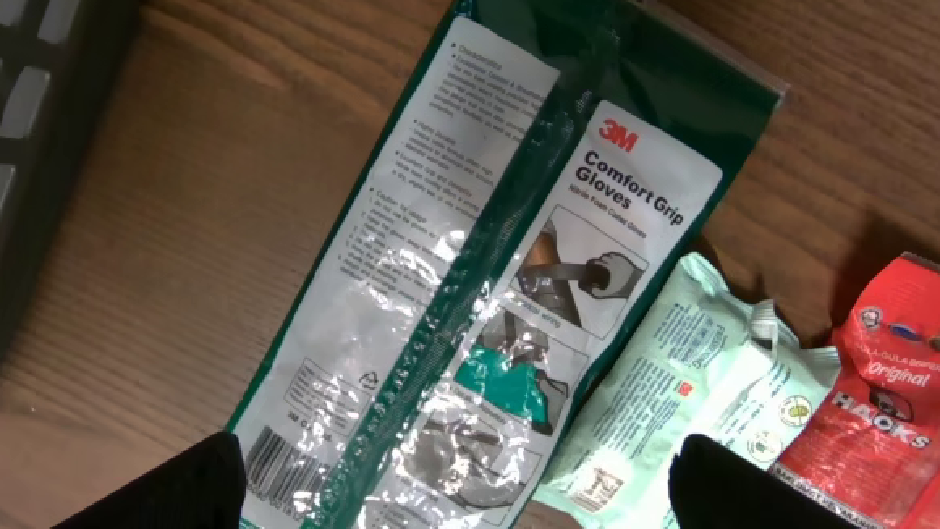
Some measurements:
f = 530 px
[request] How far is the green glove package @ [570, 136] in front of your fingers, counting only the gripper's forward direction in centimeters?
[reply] That'd be 14.4 cm.
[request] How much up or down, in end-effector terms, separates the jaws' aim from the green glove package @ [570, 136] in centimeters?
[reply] Move 3.0 cm up.
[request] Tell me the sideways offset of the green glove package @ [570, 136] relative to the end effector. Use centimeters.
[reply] Estimate: 4.7 cm right.
